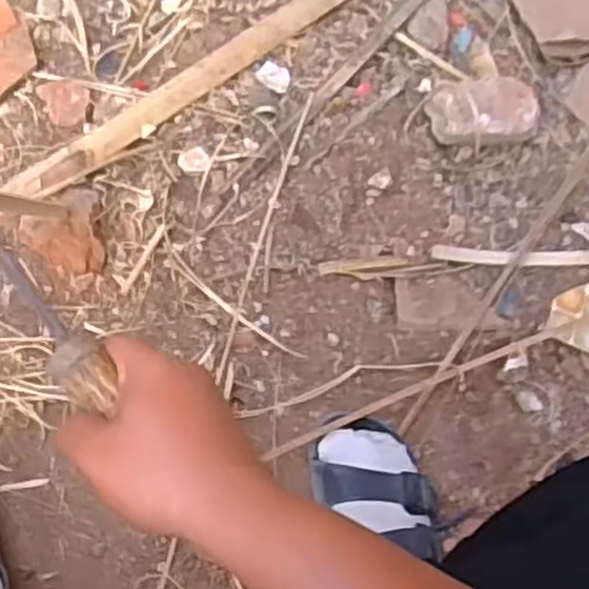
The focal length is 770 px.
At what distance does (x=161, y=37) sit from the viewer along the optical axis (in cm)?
84.2

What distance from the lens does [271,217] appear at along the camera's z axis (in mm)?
808

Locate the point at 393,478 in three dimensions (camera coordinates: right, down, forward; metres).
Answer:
(0.086, 0.167, 0.701)

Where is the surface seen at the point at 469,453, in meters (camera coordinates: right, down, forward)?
(0.166, 0.159, 0.777)

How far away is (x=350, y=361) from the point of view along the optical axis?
0.787 meters

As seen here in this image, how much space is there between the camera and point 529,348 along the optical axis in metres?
0.812

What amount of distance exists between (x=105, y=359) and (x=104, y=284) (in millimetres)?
379

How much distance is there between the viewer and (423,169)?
0.869m

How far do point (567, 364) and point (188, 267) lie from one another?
1.285 feet

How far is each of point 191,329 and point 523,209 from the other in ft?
1.224

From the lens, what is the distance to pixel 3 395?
0.681 meters

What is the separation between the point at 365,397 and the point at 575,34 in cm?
43.8

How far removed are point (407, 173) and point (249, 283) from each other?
21.4 cm

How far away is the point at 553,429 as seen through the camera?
802mm

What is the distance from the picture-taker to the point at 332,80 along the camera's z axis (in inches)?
33.82

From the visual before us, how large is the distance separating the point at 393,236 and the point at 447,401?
0.180m

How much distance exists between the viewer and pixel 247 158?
0.811 meters

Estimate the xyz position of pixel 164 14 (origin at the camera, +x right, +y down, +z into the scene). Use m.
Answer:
(-0.144, -0.295, 0.851)
